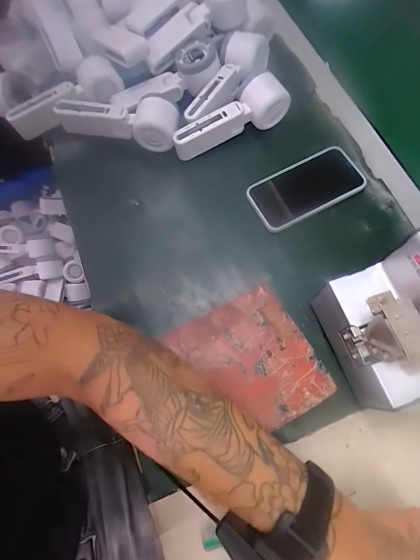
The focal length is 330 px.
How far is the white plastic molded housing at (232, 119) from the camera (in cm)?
44.5
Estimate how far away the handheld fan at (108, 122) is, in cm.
44.9
